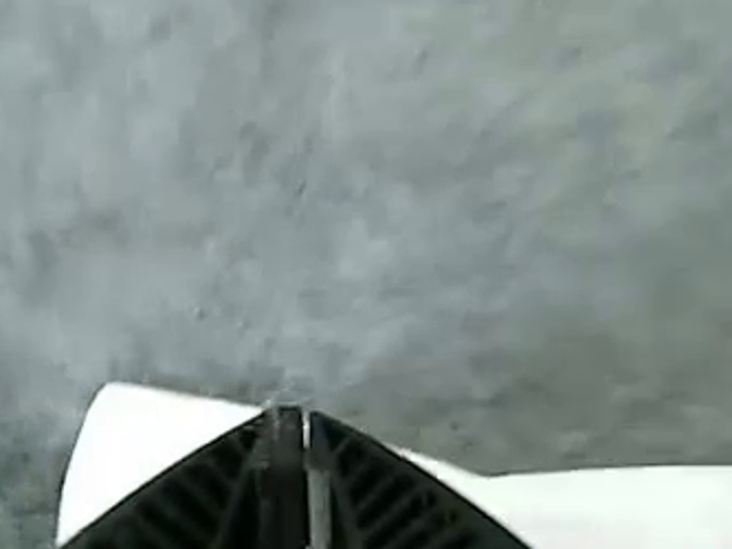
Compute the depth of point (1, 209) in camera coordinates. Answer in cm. Approx. 15.1 cm
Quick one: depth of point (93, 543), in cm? Approx. 10.1 cm
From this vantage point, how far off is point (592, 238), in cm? Approx. 15.4 cm
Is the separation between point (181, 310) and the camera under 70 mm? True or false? False
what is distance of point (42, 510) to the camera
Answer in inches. Approx. 6.0 in
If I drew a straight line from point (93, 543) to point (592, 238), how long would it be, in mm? Approx. 88 mm
